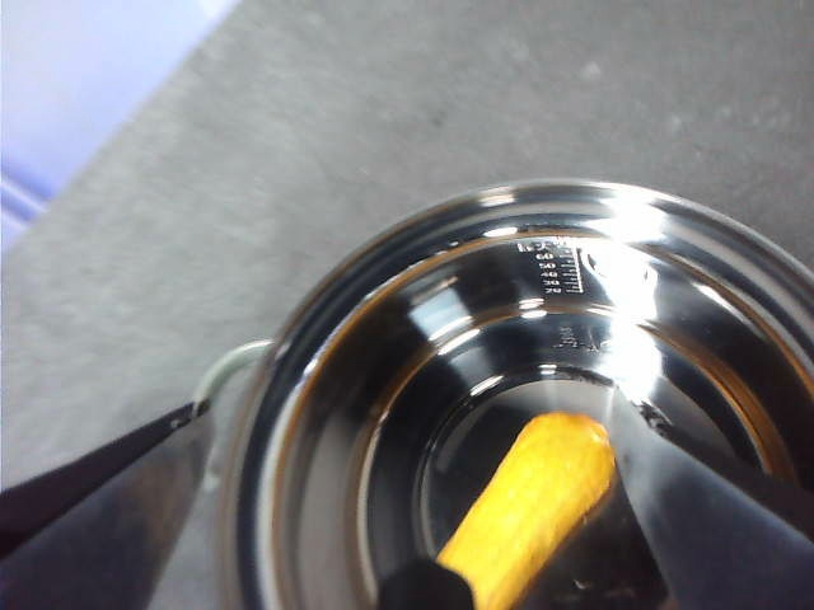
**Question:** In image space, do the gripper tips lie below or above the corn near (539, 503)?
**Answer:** Above.

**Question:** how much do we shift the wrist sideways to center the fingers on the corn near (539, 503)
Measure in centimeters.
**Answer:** 5.0 centimeters to the right.

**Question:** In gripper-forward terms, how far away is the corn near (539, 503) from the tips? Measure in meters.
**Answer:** 0.072 meters.

